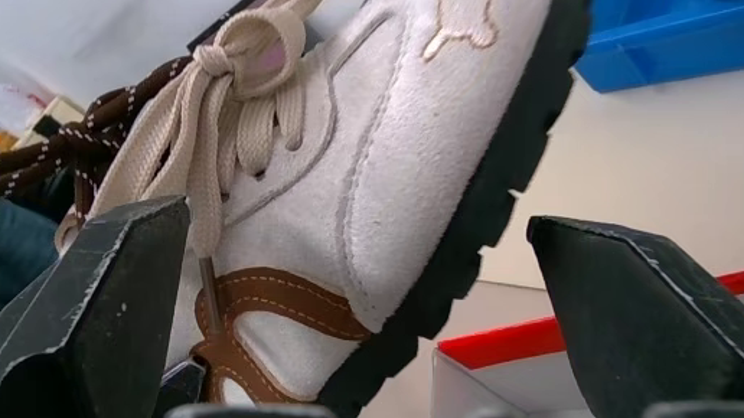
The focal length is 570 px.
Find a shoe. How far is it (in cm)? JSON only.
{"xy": [348, 173], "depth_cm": 11.2}
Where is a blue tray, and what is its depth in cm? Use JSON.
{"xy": [659, 30], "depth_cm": 33.3}
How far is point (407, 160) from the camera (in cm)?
10.4
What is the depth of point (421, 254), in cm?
10.5
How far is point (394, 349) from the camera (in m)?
0.117
